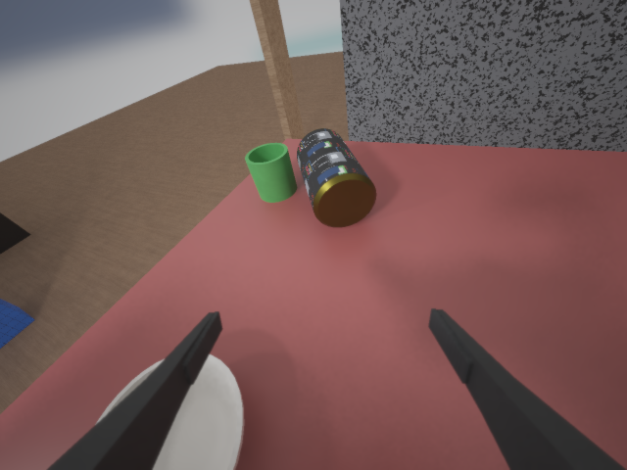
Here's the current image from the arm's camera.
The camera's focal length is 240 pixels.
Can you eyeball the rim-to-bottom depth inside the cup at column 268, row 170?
0.05 m.
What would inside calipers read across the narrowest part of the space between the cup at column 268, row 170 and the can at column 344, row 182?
0.01 m.
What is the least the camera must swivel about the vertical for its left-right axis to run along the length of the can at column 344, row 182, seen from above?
79 deg.
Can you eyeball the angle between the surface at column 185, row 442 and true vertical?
90 deg.
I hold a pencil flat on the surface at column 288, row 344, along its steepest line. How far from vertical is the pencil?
90 deg.
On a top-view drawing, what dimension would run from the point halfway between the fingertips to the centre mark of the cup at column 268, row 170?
0.25 m.
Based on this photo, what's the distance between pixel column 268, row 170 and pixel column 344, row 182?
0.11 m.
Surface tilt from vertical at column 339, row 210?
0 deg.
